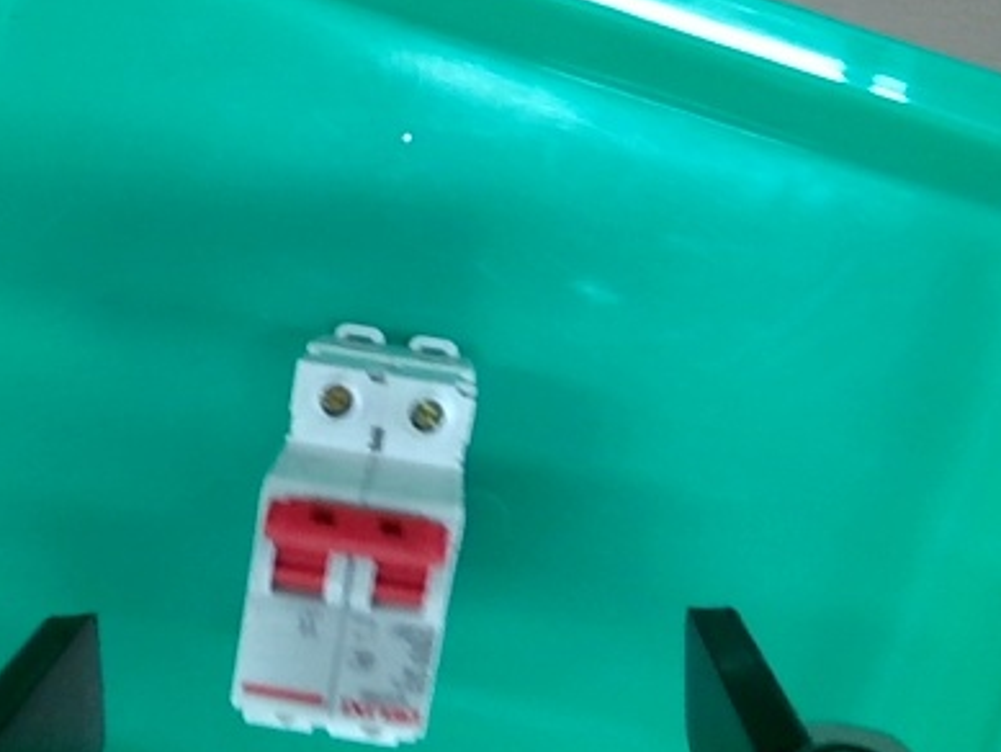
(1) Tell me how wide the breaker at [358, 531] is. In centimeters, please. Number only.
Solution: 3.5
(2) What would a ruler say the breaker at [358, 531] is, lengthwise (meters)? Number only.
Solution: 0.076
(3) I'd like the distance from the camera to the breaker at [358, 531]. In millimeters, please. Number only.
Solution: 170
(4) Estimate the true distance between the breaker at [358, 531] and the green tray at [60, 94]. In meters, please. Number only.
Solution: 0.126
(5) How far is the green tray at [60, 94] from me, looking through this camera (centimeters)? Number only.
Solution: 22.7
